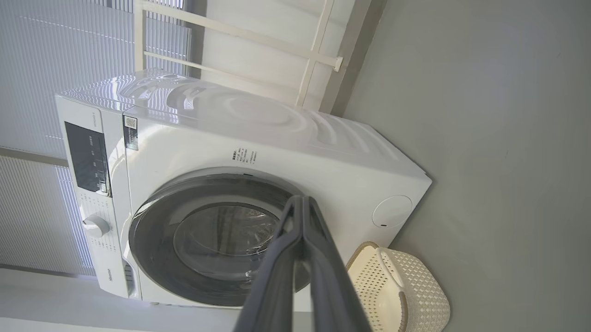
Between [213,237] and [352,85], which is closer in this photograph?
[213,237]

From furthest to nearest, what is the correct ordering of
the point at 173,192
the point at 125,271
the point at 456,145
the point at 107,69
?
1. the point at 107,69
2. the point at 125,271
3. the point at 456,145
4. the point at 173,192

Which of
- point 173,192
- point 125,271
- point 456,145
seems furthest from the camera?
point 125,271

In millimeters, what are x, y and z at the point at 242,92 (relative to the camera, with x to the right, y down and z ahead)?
(-161, -221, 687)

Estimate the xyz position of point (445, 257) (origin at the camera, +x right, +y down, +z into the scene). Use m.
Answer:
(0.323, 0.201, 0.478)

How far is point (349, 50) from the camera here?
39.89 inches

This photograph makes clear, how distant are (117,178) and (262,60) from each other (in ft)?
2.715

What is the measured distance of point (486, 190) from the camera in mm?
421

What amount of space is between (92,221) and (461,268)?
0.791m

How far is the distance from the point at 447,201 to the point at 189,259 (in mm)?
652

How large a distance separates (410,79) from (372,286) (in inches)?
25.09

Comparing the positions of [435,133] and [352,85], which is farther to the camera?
[352,85]

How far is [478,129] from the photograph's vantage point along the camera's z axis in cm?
45.9

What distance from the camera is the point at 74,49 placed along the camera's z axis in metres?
0.996

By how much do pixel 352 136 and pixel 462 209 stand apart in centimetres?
30.4

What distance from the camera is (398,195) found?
1.733 ft

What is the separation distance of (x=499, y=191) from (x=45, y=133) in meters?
1.861

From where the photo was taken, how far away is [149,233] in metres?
0.473

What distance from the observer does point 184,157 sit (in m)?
0.432

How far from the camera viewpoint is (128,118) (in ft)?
1.267

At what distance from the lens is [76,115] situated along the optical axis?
38.7 centimetres

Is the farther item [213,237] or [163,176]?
[213,237]

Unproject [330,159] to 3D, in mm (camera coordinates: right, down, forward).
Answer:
(73, -12, 466)
